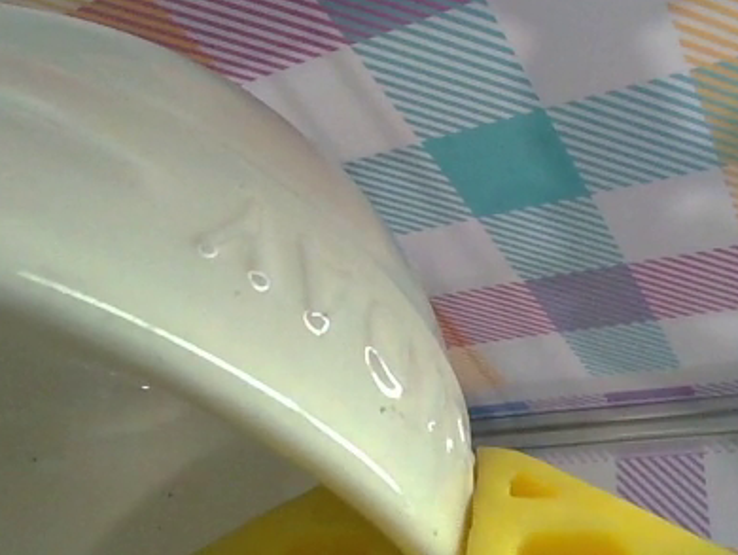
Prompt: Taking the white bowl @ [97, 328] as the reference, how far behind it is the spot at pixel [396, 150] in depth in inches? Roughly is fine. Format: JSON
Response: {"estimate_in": 18}

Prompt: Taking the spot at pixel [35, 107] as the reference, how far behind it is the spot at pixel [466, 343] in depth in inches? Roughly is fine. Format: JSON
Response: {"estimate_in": 25}

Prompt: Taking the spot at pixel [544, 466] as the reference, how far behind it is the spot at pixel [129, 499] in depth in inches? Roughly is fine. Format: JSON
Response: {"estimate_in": 2}

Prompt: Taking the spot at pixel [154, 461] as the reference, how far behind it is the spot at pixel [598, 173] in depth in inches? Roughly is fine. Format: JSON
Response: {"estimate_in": 14}

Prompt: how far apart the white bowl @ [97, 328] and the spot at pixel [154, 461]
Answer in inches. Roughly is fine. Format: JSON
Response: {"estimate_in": 3}

